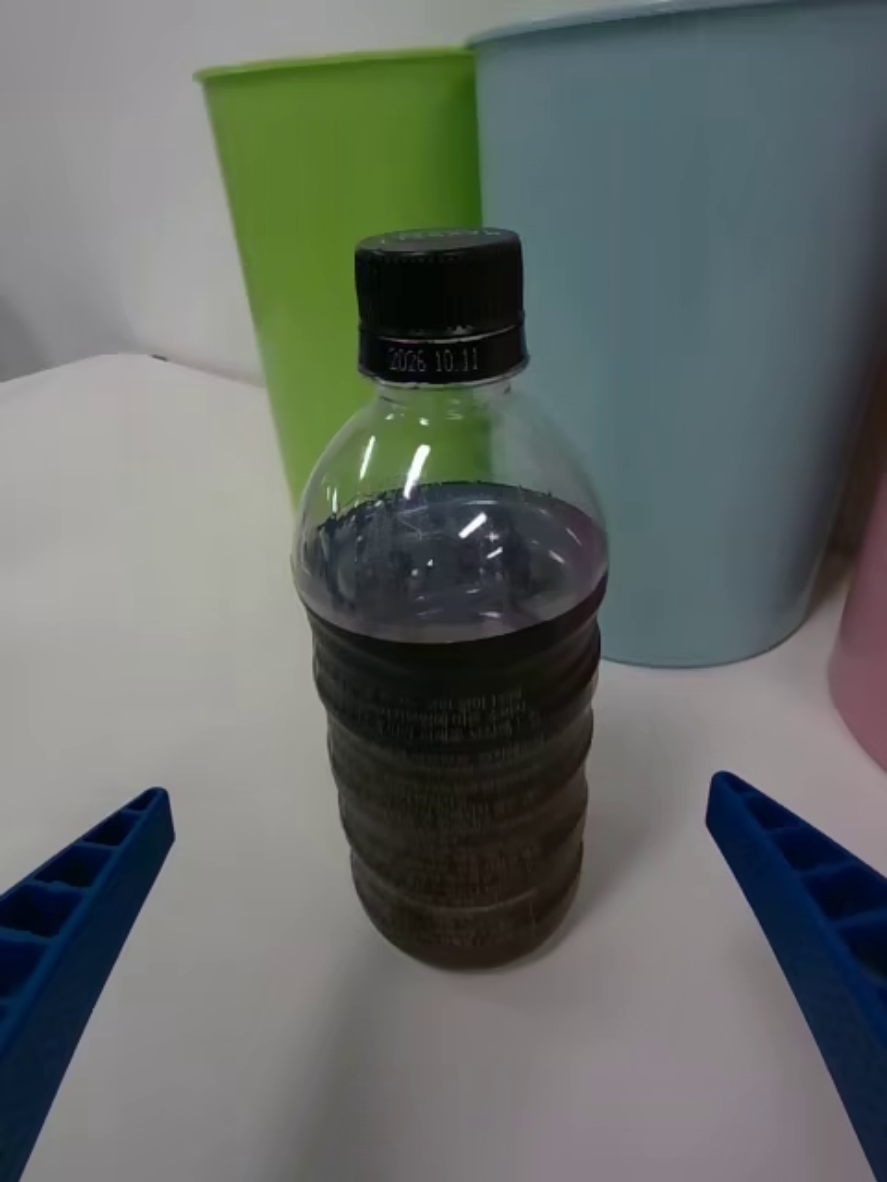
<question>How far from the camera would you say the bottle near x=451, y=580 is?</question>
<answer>13 cm.</answer>
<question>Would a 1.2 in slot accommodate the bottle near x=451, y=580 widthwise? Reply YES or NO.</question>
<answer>NO.</answer>
